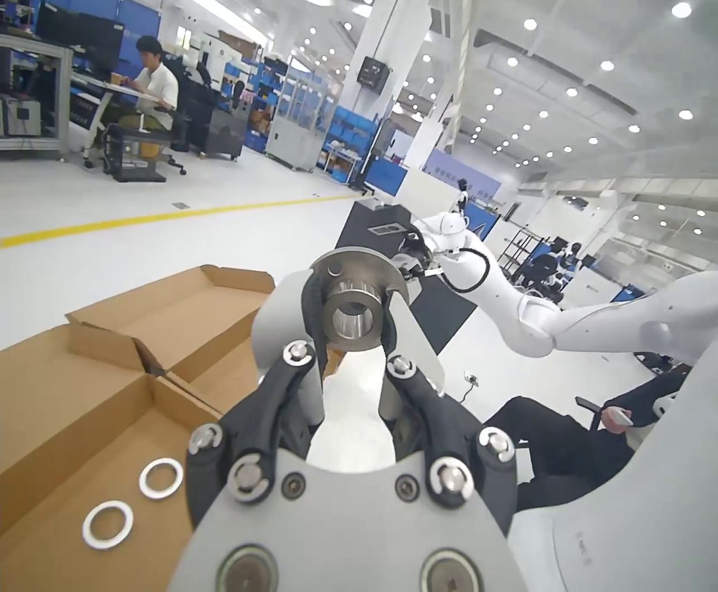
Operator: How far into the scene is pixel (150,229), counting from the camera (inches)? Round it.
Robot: 77 in
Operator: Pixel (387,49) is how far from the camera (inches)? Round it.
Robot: 196 in
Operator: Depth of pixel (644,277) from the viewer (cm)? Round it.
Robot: 513 cm
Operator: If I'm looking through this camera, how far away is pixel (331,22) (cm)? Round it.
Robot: 552 cm
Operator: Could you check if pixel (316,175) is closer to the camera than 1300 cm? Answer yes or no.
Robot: Yes
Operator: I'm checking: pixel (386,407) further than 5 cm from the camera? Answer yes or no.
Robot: Yes
